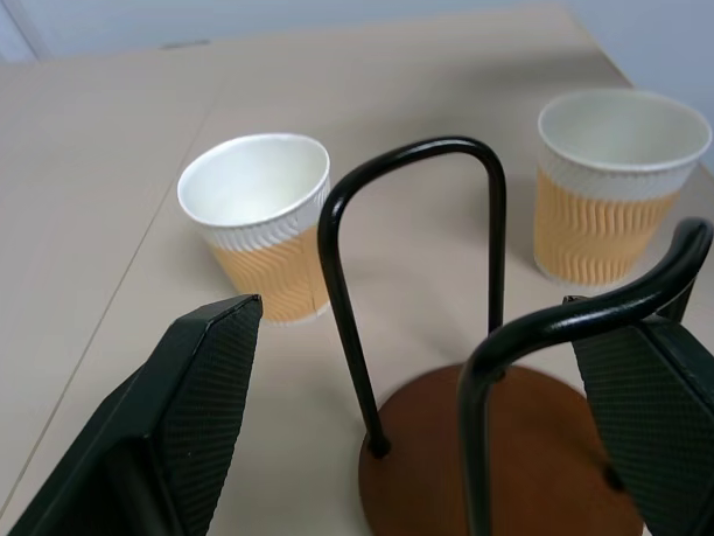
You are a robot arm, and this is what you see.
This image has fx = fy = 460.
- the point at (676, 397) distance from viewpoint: 6.5 centimeters
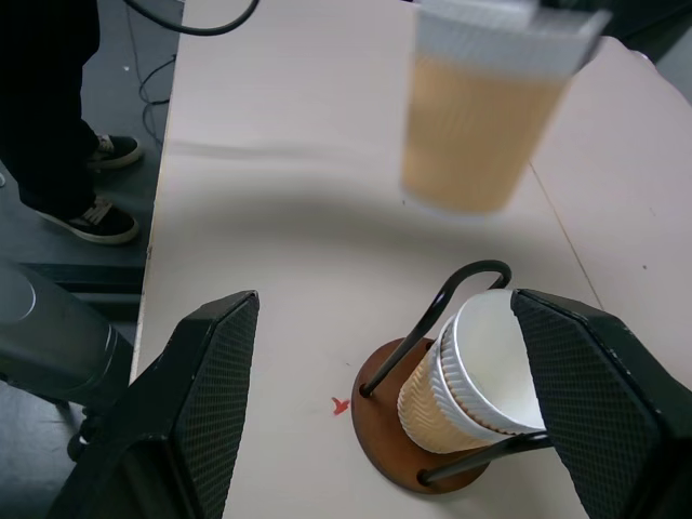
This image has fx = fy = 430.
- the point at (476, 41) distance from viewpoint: 14.7 centimeters
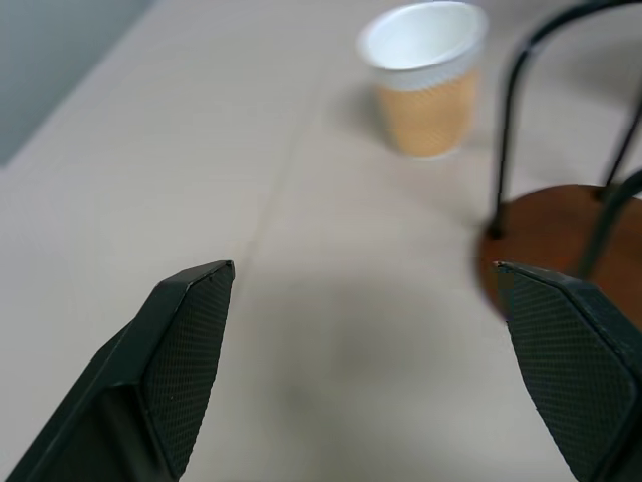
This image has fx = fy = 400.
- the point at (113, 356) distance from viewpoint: 6.1 centimeters
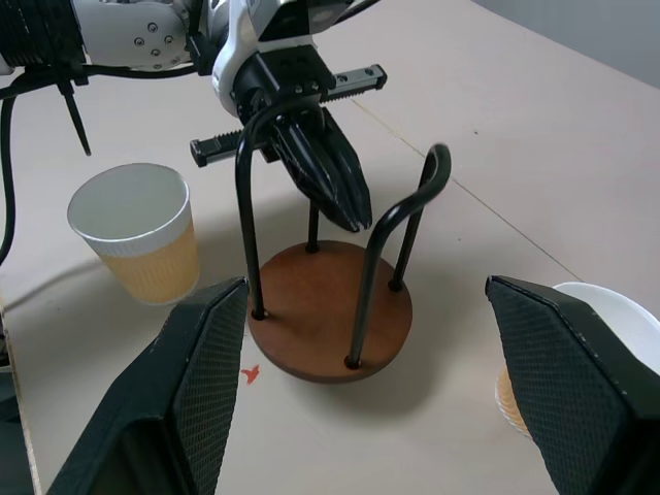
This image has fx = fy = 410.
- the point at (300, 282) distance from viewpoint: 26.3 centimeters
